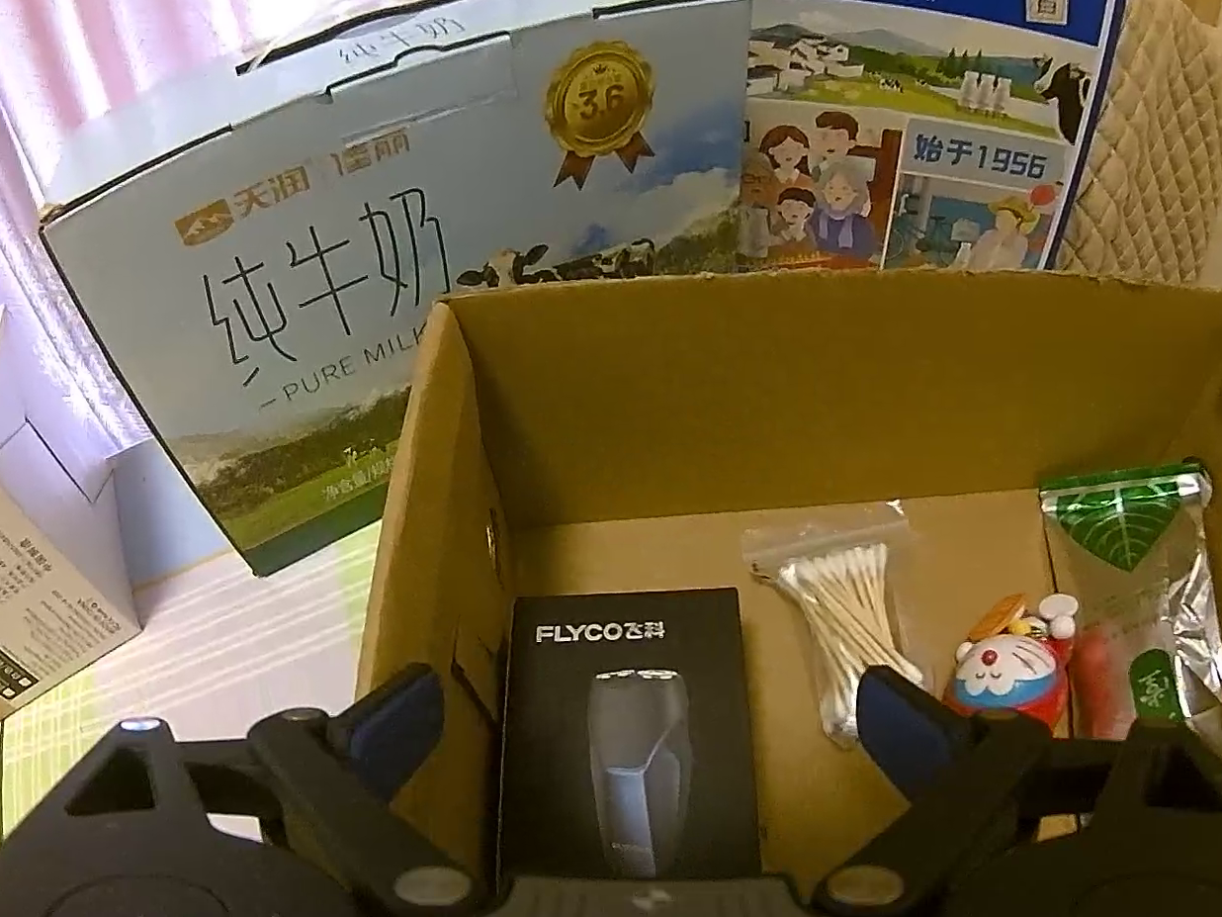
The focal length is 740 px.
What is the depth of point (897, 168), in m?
0.351
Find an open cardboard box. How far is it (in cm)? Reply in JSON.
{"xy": [830, 383], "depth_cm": 26.9}
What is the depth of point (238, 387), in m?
0.245
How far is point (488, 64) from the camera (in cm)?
21.6
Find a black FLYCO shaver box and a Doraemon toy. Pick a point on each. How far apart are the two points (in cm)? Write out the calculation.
Black FLYCO shaver box: pixel (628, 729), depth ~ 22.5 cm
Doraemon toy: pixel (1008, 670), depth ~ 23.3 cm
Offset in the image plane ~ 13.4 cm
Depth offset = 23.3 - 22.5 = 0.8 cm
Straight-line distance = sqrt(offset in the image plane**2 + depth offset**2) = sqrt(13.4**2 + 0.8**2) = 13.4 cm
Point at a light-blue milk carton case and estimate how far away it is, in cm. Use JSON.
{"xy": [395, 264], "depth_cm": 25.1}
